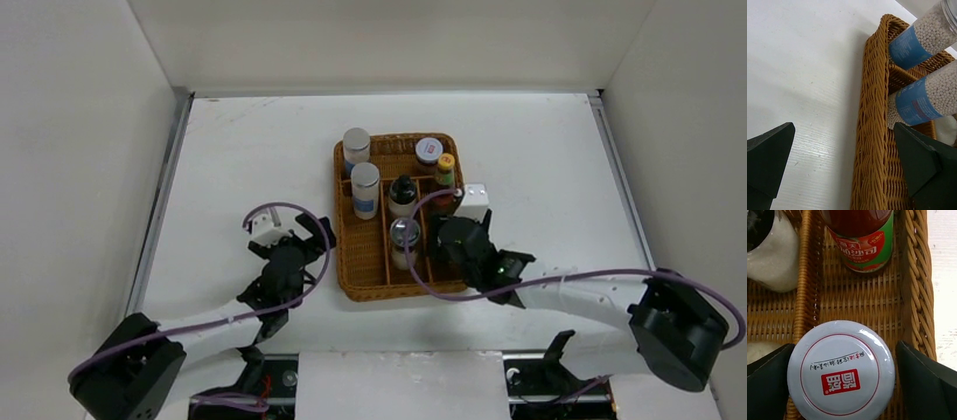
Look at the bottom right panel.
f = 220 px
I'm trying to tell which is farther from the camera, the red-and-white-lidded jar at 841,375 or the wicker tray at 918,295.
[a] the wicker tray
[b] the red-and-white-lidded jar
a
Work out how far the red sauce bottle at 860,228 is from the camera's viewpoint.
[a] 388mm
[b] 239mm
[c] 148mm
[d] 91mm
c
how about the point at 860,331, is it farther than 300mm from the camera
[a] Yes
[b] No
b
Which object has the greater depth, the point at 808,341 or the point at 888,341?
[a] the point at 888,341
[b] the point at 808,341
a
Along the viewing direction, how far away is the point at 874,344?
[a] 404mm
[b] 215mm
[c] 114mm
c
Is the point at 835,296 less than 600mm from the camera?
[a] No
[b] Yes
b
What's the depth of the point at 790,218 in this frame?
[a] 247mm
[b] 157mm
a
